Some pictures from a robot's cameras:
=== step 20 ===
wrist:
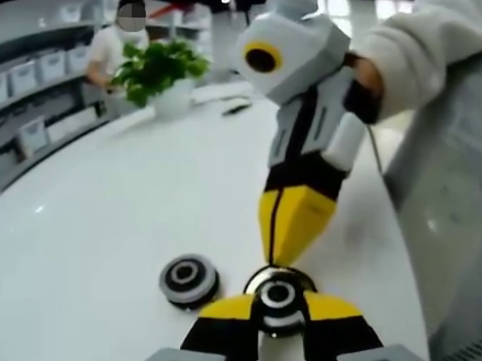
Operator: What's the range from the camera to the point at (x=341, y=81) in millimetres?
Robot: About 130 mm.
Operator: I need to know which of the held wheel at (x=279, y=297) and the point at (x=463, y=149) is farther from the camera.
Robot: The point at (x=463, y=149) is the more distant one.
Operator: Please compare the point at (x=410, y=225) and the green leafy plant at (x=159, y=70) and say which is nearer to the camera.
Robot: The point at (x=410, y=225) is nearer the lens.
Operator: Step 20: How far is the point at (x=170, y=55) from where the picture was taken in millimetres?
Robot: Somewhere near 667 mm.
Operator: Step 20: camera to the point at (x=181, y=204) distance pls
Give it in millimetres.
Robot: 266 mm.
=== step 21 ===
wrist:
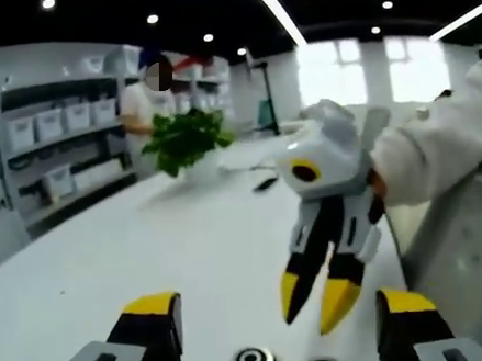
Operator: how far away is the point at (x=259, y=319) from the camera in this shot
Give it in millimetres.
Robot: Its depth is about 242 mm.
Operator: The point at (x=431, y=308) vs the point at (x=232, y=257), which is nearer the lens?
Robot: The point at (x=431, y=308).
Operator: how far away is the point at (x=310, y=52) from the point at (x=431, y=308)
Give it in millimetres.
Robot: Looks like 5448 mm.
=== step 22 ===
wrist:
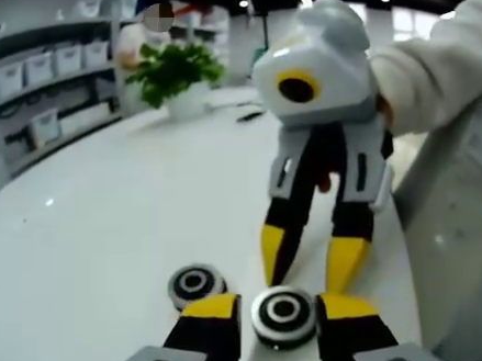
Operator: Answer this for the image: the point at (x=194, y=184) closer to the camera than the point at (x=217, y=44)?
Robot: Yes.
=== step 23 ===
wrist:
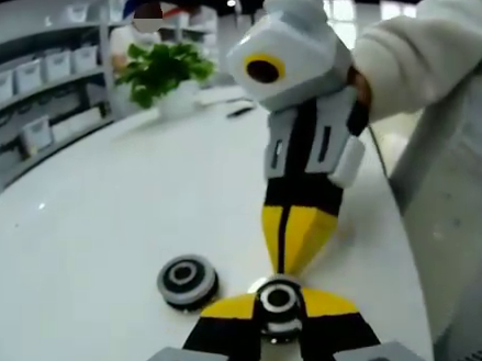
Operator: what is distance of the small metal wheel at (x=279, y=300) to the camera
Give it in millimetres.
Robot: Somewhere near 117 mm.
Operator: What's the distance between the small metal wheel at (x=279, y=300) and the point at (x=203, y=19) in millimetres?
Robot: ~4752 mm
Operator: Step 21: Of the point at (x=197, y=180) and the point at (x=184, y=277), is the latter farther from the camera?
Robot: No.
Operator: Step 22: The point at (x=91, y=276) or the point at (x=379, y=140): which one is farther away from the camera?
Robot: The point at (x=91, y=276), it's more distant.
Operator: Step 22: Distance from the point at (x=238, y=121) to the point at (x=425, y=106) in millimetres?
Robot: That's roughly 519 mm.
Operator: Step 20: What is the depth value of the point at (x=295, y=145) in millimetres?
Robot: Looks like 161 mm.
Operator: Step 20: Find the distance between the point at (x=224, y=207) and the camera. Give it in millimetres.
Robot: I'd say 247 mm.
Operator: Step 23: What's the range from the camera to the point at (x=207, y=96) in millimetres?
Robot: It's 1288 mm away.
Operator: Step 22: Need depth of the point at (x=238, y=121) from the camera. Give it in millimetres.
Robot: Close to 643 mm.
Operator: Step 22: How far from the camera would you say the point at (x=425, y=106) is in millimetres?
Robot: I'd estimate 166 mm.
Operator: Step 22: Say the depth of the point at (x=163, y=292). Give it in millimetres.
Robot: It's roughly 167 mm from the lens.
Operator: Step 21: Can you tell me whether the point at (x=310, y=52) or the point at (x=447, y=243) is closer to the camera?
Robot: the point at (x=447, y=243)
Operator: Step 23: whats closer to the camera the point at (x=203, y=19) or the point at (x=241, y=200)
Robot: Pretty sure it's the point at (x=241, y=200).
